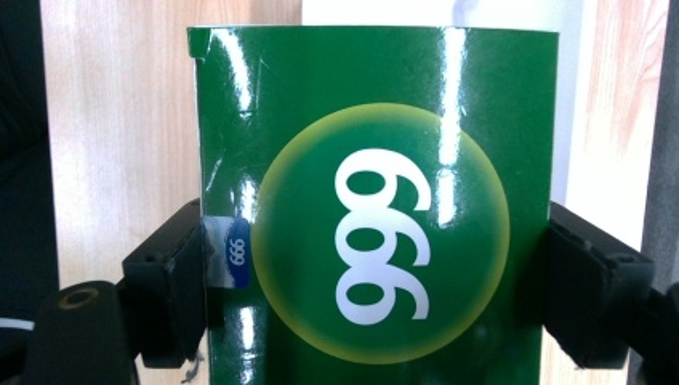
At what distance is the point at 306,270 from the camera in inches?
3.02

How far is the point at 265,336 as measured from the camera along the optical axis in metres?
0.08

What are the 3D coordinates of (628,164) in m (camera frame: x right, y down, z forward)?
(0.320, -0.032, 0.380)

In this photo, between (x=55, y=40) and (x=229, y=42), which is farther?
(x=55, y=40)

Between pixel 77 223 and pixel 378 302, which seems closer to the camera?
pixel 378 302

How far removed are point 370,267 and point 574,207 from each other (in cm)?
38.8

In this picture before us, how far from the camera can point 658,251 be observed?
114.7 cm

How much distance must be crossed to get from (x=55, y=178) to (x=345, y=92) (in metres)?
0.32

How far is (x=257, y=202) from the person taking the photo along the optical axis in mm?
75

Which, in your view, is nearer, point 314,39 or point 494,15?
point 314,39

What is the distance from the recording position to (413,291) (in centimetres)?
7.8

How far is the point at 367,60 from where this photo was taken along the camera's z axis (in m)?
0.07

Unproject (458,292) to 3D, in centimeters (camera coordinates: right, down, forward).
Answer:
(2.7, 2.2, 7.8)

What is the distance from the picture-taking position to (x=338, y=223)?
0.08 meters

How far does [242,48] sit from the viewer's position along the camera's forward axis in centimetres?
7.0

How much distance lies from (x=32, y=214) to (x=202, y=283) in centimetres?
43.6

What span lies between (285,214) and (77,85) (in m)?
0.30

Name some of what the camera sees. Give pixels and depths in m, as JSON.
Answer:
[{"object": "green box", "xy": [377, 209], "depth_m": 0.075}]
